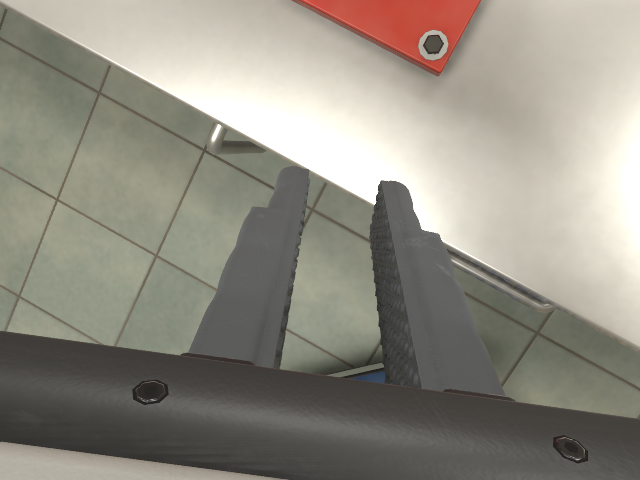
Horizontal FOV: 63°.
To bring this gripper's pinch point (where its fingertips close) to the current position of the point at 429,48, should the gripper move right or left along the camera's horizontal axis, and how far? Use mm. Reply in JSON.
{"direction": "right", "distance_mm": 61}

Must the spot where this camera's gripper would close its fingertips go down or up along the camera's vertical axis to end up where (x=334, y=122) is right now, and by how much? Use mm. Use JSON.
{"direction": "up", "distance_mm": 68}

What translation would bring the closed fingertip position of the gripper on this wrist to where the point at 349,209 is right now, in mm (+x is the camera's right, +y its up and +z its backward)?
(62, 57, -1029)

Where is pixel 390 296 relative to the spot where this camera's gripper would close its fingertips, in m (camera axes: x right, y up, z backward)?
(0.011, -0.030, 0.065)

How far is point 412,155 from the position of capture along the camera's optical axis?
36.6 centimetres

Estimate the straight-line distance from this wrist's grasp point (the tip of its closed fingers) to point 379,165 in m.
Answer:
0.171

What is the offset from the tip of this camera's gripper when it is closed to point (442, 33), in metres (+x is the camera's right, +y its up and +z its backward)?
(0.069, 0.115, -0.122)

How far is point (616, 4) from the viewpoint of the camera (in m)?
0.330

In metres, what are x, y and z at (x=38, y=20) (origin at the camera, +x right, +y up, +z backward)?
(-0.211, 0.165, -0.393)

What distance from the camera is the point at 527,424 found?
0.076 metres

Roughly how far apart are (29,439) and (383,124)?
33.1 cm

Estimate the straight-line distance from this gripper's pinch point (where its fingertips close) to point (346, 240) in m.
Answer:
1.044

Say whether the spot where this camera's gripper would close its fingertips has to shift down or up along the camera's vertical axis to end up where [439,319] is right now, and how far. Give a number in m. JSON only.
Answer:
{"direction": "down", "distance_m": 0.033}

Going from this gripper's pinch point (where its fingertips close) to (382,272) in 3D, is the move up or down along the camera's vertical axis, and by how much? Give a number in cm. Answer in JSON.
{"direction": "down", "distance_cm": 2.5}

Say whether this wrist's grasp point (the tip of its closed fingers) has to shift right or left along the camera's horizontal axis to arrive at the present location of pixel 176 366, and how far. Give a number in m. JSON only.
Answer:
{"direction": "left", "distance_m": 0.029}

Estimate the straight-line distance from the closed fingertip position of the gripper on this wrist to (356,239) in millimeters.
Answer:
1042

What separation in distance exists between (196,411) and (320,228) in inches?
46.74

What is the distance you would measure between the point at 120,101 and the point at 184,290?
0.493 metres

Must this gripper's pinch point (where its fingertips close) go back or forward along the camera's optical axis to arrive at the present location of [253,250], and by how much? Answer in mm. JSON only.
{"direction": "back", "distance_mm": 73}

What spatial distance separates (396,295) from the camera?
13.5 cm
